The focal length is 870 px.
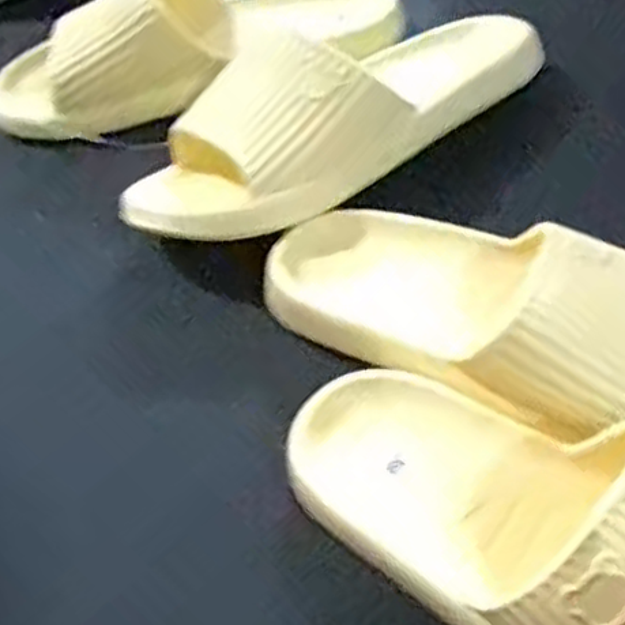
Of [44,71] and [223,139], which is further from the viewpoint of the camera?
[44,71]

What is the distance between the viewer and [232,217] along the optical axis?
0.47 m

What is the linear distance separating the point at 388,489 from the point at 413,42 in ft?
1.08

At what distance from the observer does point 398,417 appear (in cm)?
37.9

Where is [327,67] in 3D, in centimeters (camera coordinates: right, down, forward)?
(1.0, -12.8, 47.4)

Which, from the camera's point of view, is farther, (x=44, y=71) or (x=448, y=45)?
(x=44, y=71)

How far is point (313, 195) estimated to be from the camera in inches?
18.57

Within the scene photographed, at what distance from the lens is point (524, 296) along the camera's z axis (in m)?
0.35

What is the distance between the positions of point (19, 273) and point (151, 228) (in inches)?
6.85

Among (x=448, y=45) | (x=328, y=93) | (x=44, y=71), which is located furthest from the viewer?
(x=44, y=71)

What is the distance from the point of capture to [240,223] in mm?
474

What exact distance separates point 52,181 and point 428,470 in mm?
357

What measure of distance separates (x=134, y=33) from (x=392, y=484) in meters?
0.35

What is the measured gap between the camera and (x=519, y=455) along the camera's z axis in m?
0.36

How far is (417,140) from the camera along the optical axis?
1.616 ft

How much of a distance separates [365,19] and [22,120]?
0.766 feet

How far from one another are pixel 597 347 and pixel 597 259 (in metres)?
0.05

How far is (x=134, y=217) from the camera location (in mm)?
486

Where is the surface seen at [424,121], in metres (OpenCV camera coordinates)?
(0.064, -0.106, 0.494)

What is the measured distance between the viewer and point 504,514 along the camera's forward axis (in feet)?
1.14

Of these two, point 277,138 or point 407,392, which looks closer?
point 407,392

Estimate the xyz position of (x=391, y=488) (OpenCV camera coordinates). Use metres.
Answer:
(0.034, 0.075, 0.368)

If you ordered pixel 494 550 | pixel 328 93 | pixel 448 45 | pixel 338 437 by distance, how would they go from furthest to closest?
pixel 448 45, pixel 328 93, pixel 338 437, pixel 494 550
